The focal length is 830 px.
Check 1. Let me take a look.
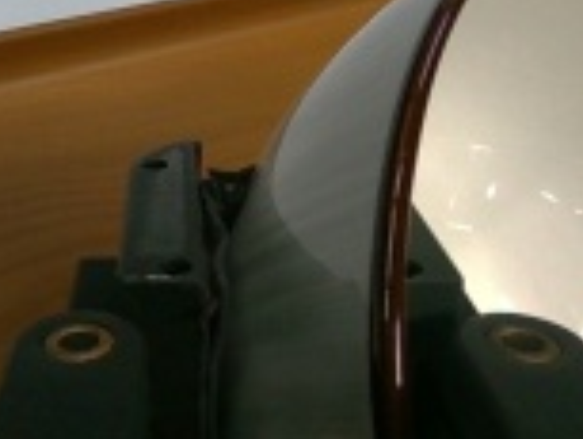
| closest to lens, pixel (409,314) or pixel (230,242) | pixel (409,314) |
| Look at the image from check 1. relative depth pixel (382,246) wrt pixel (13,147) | -11 cm |
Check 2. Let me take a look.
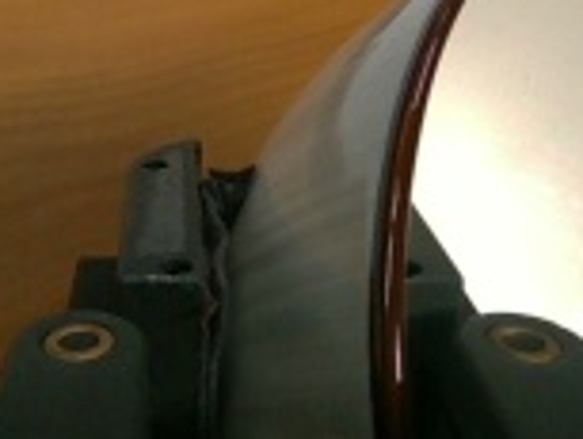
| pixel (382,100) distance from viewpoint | 9 cm |
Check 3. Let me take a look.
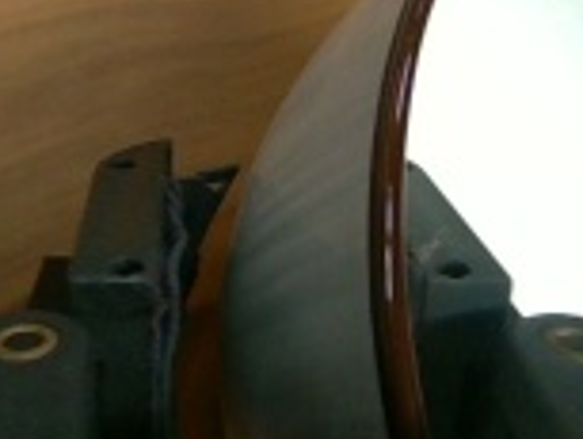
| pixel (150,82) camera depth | 13 cm |
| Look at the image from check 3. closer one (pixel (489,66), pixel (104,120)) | pixel (104,120) |
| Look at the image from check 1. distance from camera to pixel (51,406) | 6 cm |
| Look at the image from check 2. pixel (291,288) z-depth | 9 cm |
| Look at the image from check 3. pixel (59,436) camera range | 6 cm |
